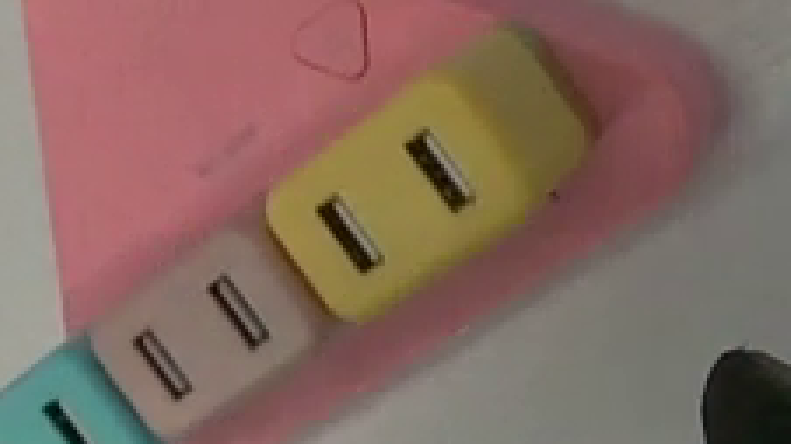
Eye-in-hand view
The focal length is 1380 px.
Suppose a fan blew on the pale pink plug located at (225,319) from the side that faces away from the centre of the picture. Which way would it get pushed, right or left?
right

Should a rope on the teal plug located at (57,442) be pulled leftwards to centre it in the frame?
no

If you widened the canvas to add room next to the pale pink plug located at (225,319) on the side away from the yellow plug located at (484,134), which edge would you extend, left or right?
left

Would the left-right distance between the yellow plug located at (484,134) and the teal plug located at (57,442) start shrinking if the yellow plug located at (484,134) rolled toward the right of the picture?
no

To drag a selection box from the center of the yellow plug located at (484,134) to the center of the teal plug located at (57,442) in top-origin pixel coordinates, would the y displacement be negative or positive?
positive

